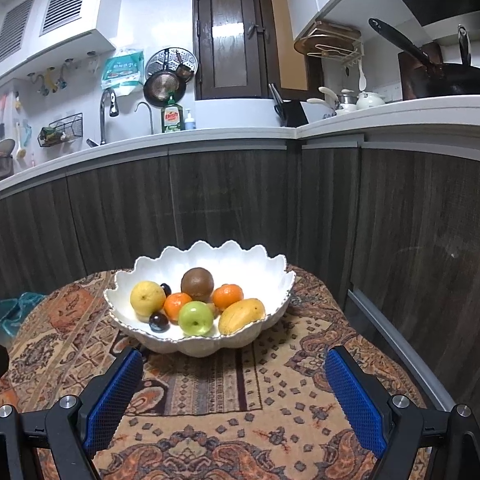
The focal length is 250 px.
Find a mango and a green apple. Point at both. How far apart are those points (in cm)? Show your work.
Mango: at (242, 315), depth ~ 32.5 cm
Green apple: at (195, 318), depth ~ 32.1 cm
Offset across the image ~ 6.0 cm
Depth offset = 32.5 - 32.1 = 0.4 cm
Straight-line distance = sqrt(offset across the image**2 + depth offset**2) = sqrt(6.0**2 + 0.4**2) = 6.0 cm
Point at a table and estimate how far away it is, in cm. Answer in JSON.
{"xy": [271, 426], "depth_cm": 21.5}
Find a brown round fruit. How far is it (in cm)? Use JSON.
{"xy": [196, 284], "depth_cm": 39.2}
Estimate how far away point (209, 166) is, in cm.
77.4
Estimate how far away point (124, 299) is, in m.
0.369
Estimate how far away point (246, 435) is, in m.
0.207
